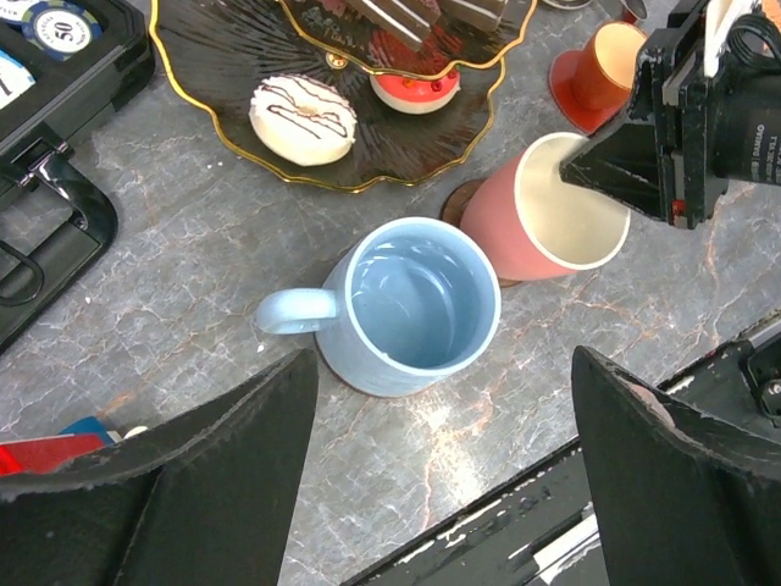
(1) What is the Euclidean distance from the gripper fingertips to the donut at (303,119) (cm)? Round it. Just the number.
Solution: 25
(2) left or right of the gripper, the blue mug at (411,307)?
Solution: left
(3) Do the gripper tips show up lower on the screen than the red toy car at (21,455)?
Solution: no
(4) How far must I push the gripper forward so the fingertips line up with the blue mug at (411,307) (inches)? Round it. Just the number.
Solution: 6
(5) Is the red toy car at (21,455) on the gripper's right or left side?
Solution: left
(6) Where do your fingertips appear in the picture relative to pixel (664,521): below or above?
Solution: above
